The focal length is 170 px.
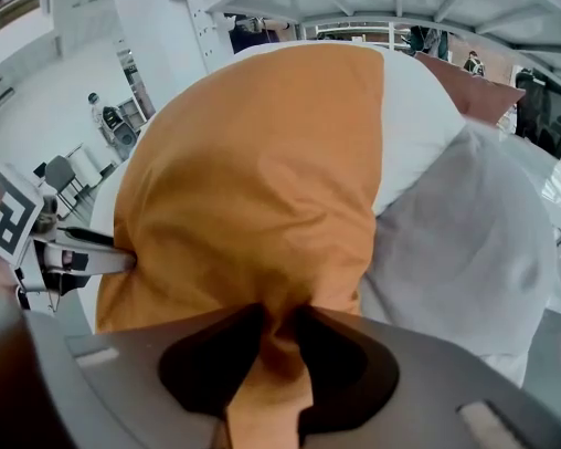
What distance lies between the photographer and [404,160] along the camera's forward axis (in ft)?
0.495

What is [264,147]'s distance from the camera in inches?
4.06

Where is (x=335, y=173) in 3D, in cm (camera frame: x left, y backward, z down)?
(-3.7, -10.6, -3.4)

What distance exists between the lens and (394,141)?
142 mm

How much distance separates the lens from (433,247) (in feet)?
0.424

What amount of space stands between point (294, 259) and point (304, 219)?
0.025 meters

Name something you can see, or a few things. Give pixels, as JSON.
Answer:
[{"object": "pale grey cushion", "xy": [454, 244]}]

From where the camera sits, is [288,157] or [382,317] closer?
[288,157]

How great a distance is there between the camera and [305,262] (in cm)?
9.6

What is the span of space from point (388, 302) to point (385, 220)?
0.094 meters

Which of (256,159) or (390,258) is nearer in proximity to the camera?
(256,159)

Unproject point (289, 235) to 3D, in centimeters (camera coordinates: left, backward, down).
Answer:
(-0.6, -9.9, 0.6)

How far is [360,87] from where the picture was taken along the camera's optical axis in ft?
0.379

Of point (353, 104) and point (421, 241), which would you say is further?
point (421, 241)

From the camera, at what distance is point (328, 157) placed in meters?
0.106

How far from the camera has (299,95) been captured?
0.108 m

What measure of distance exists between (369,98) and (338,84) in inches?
1.27

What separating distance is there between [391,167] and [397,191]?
34 mm
